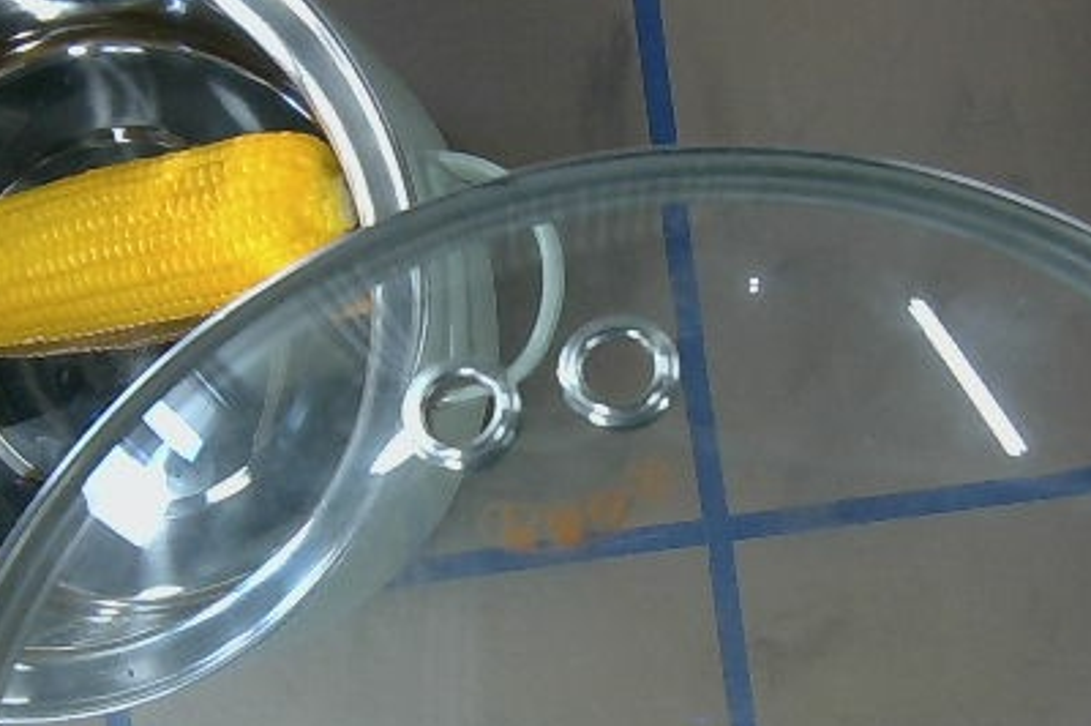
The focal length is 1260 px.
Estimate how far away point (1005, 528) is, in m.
0.45
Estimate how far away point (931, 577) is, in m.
0.46
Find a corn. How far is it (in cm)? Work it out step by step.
Position in the image: (110, 255)
Endpoints: (62, 181), (103, 345)
Size in the image = √((103 − 62)² + (345 − 181)²) = 169 px
Real size ≈ 5.3 cm
Distance from the camera = focal length × real size ÷ size in the image = 1260 × 5.3 ÷ 169 = 39.5 cm
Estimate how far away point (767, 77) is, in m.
0.47
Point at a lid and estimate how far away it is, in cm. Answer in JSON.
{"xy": [868, 487], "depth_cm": 44.3}
